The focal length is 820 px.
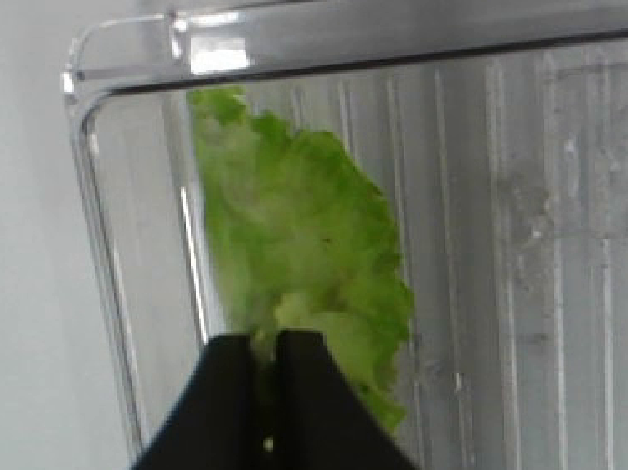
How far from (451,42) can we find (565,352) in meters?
0.081

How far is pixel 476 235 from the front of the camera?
0.201 m

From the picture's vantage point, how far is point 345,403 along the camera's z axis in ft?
0.319

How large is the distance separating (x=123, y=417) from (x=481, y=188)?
108 millimetres

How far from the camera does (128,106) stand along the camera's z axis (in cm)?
18.9

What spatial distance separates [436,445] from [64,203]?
112mm

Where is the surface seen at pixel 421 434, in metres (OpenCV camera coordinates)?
(0.027, 0.050, 0.217)

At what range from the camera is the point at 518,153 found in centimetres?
19.4

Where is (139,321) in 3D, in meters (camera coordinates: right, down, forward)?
(-0.044, 0.022, 0.207)

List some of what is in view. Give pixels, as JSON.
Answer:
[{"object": "lettuce", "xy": [302, 238]}]

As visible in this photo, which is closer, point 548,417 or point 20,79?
point 20,79

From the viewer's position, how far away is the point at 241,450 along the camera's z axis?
3.51 inches

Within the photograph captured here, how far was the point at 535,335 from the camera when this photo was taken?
20.9 centimetres

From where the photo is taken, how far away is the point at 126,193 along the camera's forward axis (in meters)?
0.196

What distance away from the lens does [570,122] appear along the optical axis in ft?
0.629

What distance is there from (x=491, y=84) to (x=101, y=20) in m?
0.090

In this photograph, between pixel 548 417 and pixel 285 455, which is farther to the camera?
pixel 548 417
